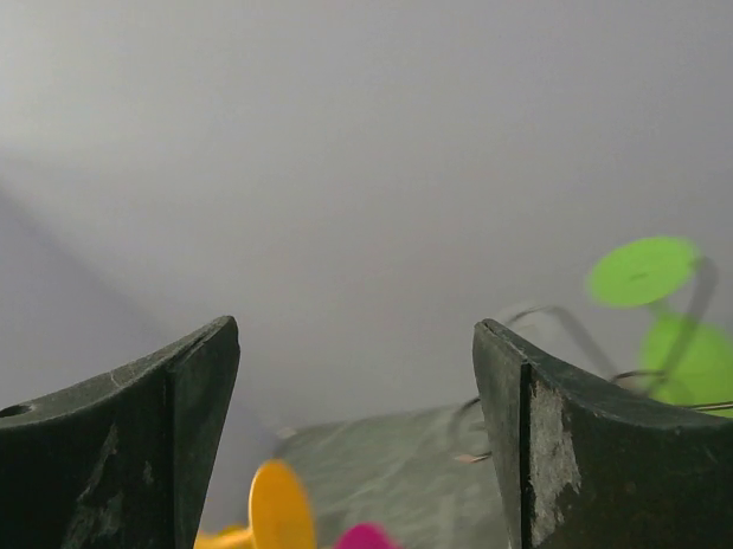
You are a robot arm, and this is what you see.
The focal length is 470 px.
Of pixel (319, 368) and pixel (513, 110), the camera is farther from pixel (319, 368).
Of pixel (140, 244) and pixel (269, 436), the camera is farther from pixel (269, 436).
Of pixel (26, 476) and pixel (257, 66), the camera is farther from pixel (257, 66).
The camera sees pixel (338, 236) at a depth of 66.3 cm.
